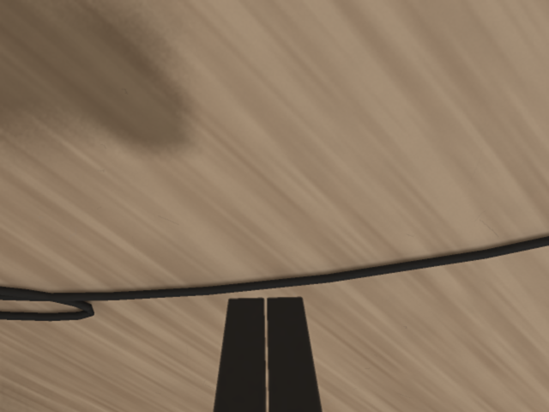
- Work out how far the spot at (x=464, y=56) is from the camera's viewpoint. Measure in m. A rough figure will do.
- It's about 0.16 m away.
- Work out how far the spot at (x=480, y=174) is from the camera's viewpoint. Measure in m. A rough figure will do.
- It's about 0.18 m away.
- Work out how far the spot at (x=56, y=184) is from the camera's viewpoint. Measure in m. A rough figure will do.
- It's about 0.19 m away.
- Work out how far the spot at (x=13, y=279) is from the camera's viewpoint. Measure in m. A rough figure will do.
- It's about 0.22 m away.
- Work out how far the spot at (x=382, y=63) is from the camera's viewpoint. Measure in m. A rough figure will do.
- It's about 0.16 m away.
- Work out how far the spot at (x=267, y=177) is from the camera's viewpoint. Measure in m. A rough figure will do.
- It's about 0.18 m away.
